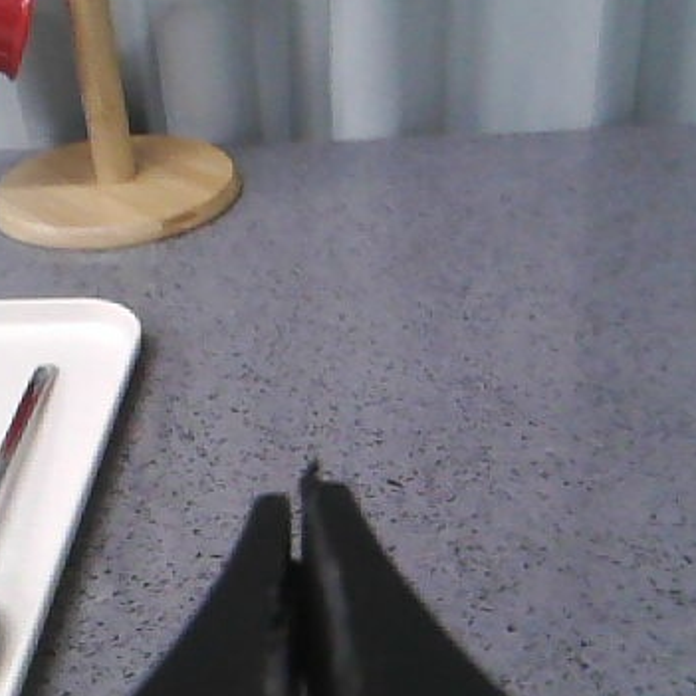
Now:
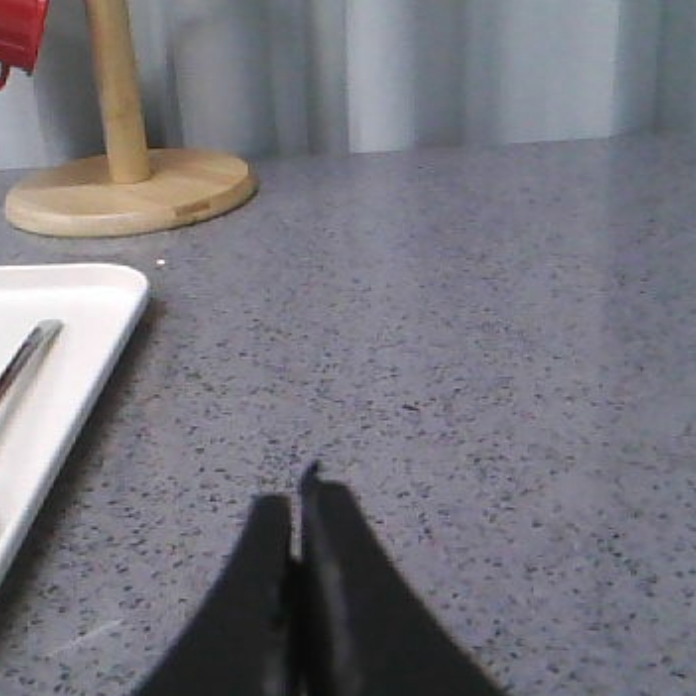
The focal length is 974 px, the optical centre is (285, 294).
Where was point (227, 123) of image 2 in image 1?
[210, 107]
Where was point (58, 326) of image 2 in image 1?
[54, 373]
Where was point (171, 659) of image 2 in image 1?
on the gripper
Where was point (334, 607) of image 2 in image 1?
on the gripper
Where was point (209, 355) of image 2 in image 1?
[201, 411]
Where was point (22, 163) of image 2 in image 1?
[5, 144]
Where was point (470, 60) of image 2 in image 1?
[456, 47]
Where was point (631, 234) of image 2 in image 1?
[608, 261]
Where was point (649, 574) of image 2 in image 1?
[609, 691]
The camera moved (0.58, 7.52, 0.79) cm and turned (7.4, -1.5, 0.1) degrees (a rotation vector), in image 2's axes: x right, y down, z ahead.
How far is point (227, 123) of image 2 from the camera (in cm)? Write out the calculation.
Same point in image 1: (210, 107)
Lens distortion: small
Without the rotation = (210, 107) rotated by (-7.4, 1.5, -0.1) degrees = (236, 235)
Shift in y = 235 - 123 = 112 px
Pixels from centre = 235 - 294 = -59 px
Depth = (focal length * move down - pixels from centre * move ahead) / shift = (974 * 7.52 - (-59) * 0.79) / 112 = (7324.48 - (-46.61)) / 112 = 7371.09 / 112 = 65.8 cm
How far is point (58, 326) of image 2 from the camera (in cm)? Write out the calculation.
Same point in image 1: (54, 373)
Lens distortion: small
Without the rotation = (54, 373) rotated by (-7.4, 1.5, -0.1) degrees = (77, 501)
Shift in y = 501 - 326 = 175 px
Pixels from centre = 501 - 294 = 207 px
Depth = (focal length * move down - pixels from centre * move ahead) / shift = (974 * 7.52 - 207 * 0.79) / 175 = (7324.48 - 163.53) / 175 = 7160.95 / 175 = 40.9 cm
